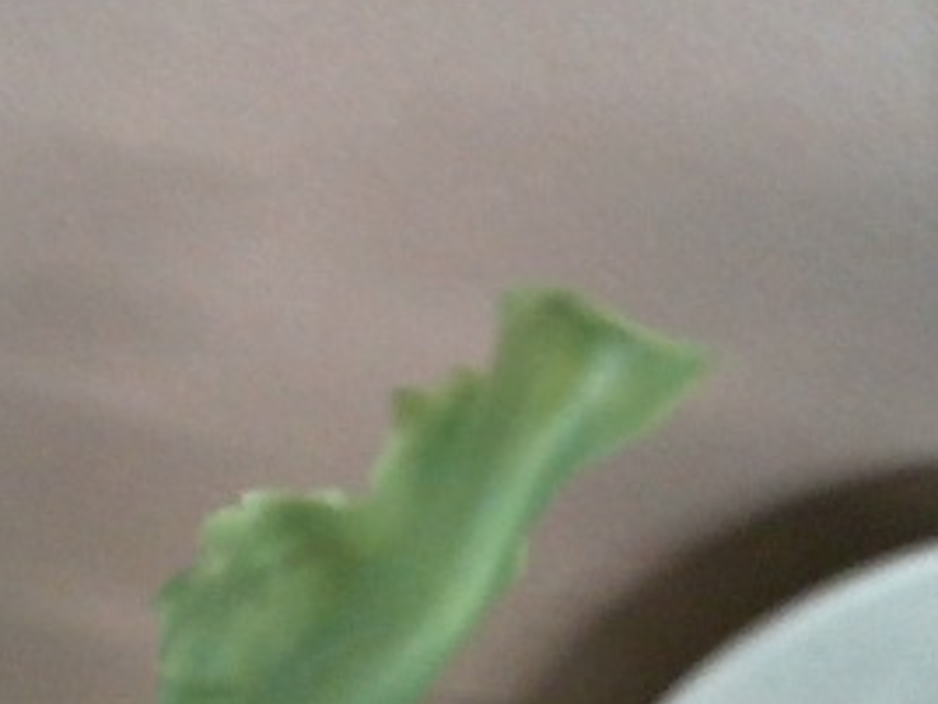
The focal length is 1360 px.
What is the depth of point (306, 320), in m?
0.23
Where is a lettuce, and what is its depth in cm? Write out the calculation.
Location: (316, 614)
Opposite edges: (215, 519), (447, 663)
Size in the image = sqrt((447 - 215)^2 + (663 - 519)^2) = 273 px
True size ≈ 2.6 cm
Depth = focal length * true size / size in the image = 1360 * 2.6 / 273 = 13.0 cm
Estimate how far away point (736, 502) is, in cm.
23.7
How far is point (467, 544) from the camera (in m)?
0.12
